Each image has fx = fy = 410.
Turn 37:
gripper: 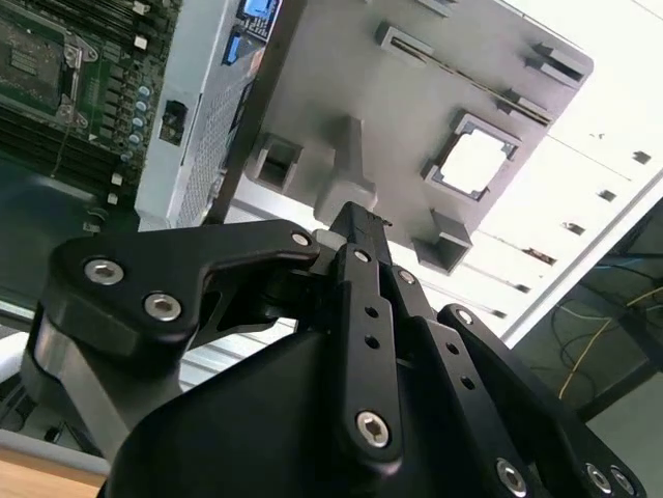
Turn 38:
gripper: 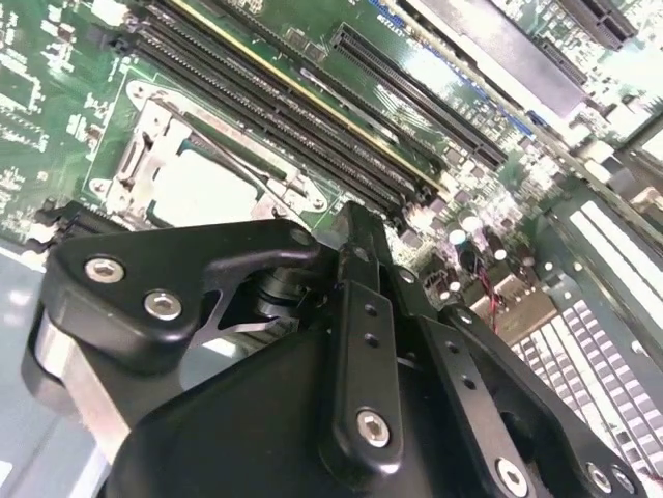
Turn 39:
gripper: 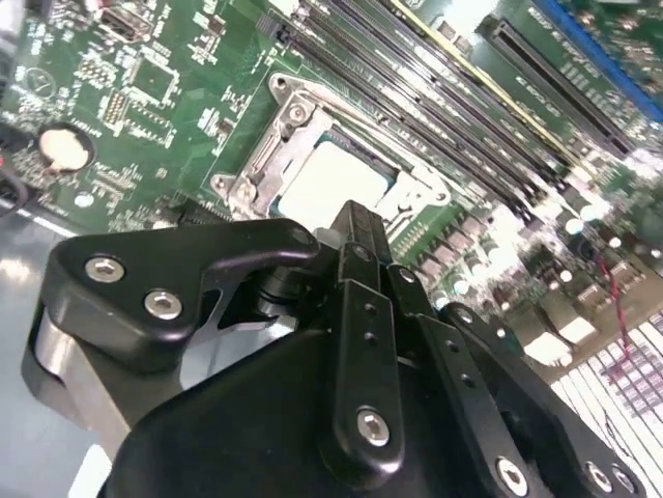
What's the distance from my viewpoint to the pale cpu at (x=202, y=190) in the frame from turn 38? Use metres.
0.20 metres.

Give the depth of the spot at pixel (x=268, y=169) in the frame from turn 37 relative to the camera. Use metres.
0.34 metres.

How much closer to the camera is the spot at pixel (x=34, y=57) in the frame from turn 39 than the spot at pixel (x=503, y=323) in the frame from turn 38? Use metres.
0.05 metres.

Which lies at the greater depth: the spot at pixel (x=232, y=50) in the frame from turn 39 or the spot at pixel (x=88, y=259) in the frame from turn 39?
The spot at pixel (x=232, y=50) in the frame from turn 39.

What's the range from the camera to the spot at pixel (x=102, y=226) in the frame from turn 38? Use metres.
0.22 metres.

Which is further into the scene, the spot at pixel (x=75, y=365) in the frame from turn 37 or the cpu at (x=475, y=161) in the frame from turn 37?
The cpu at (x=475, y=161) in the frame from turn 37.

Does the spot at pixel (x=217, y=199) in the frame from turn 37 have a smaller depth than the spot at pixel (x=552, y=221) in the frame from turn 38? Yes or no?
No.

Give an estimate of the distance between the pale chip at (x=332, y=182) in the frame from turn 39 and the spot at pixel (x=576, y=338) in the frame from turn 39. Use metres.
0.16 metres.

